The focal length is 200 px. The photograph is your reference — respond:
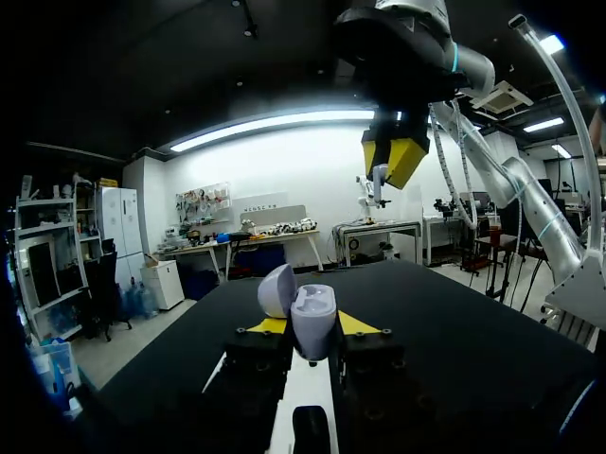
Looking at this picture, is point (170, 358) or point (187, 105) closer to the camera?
point (170, 358)

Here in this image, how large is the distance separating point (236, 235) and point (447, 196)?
3558 mm

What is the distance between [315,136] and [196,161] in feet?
7.21

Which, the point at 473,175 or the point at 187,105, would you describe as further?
the point at 473,175

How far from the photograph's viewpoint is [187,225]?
301.5 centimetres

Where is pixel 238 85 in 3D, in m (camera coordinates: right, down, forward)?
(-1.253, -2.419, 2.292)

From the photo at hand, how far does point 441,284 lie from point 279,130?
3348 millimetres

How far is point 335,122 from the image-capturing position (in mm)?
2996

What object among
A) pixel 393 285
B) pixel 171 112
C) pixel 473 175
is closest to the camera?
pixel 393 285

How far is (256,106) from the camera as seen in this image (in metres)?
2.58

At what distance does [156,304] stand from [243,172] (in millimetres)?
2431

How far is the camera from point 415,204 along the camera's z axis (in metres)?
2.63

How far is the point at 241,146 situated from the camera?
2984 mm

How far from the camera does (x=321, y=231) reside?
3.09 meters

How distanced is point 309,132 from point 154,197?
301.8 cm

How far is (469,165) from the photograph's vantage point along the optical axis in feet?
9.57

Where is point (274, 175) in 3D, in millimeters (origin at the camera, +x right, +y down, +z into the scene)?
(-687, -999, 3027)

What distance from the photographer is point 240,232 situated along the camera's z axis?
282.7cm

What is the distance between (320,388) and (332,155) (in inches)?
127.06

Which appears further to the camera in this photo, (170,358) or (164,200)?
(164,200)

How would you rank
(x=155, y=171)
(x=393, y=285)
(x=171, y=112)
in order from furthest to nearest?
(x=155, y=171) > (x=171, y=112) > (x=393, y=285)

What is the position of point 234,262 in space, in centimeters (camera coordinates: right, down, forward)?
(-122.7, 36.1, 276.9)

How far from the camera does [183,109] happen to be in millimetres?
2347
